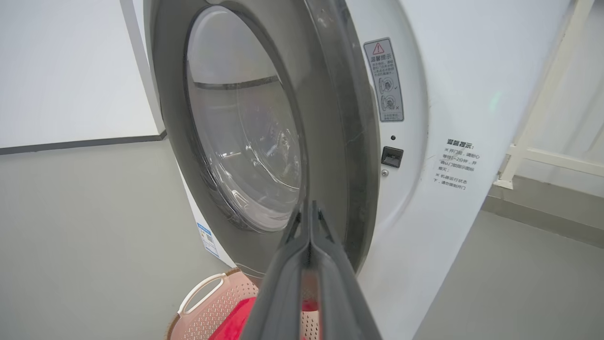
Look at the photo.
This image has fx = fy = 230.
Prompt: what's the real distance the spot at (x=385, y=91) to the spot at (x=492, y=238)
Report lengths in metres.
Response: That's roughly 0.882 metres.

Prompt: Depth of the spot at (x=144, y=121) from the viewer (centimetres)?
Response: It's 157.9 centimetres away.

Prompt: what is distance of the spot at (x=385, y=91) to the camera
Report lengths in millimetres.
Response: The camera is 246 millimetres from the spot at (x=385, y=91).

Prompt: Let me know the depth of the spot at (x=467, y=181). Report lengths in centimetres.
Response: Around 22.2 centimetres.

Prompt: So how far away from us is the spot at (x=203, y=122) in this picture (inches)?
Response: I'd estimate 16.8 inches.

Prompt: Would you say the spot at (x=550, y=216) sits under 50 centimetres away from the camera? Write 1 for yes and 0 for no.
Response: 0

